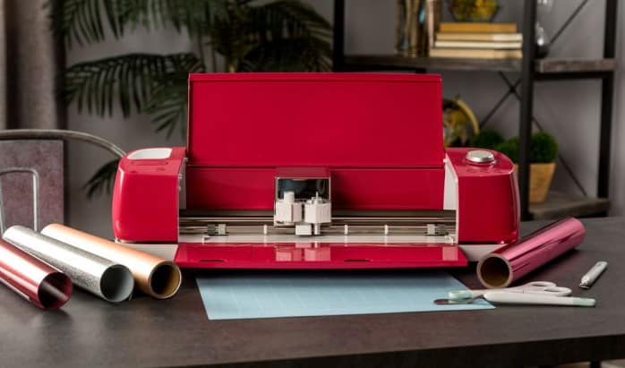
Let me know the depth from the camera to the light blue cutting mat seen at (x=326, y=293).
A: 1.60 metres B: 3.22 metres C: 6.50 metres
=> A: 1.60 metres
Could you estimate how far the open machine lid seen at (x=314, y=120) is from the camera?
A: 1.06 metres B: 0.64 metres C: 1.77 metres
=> C: 1.77 metres
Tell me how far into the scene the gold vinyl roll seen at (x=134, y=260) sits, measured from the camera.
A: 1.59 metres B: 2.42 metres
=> A: 1.59 metres
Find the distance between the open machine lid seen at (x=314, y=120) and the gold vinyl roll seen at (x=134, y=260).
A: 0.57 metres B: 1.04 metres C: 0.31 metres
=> C: 0.31 metres
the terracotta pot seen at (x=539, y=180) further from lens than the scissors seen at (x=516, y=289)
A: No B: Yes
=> B: Yes
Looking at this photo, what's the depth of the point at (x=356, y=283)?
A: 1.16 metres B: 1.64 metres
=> B: 1.64 metres
